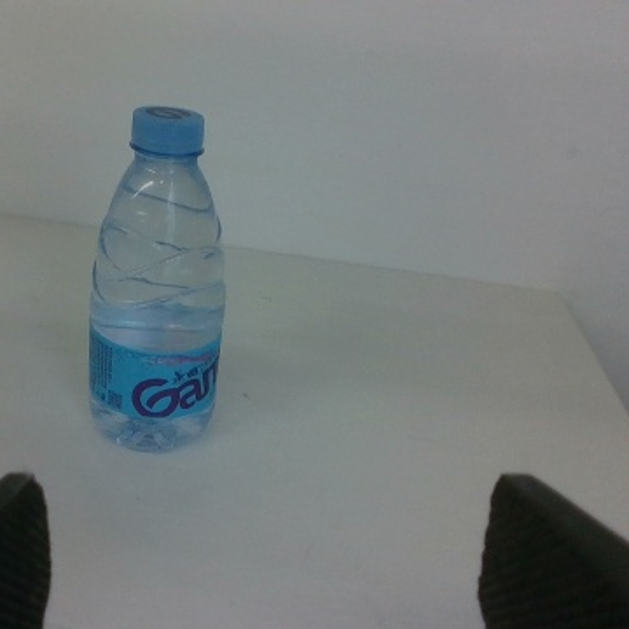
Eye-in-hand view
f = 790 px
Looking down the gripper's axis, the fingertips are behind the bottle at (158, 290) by 24.5 centimeters.
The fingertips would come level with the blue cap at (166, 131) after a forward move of 25.2 centimeters.
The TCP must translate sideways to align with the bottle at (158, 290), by 4.1 centimeters left.
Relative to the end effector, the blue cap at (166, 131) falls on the left.
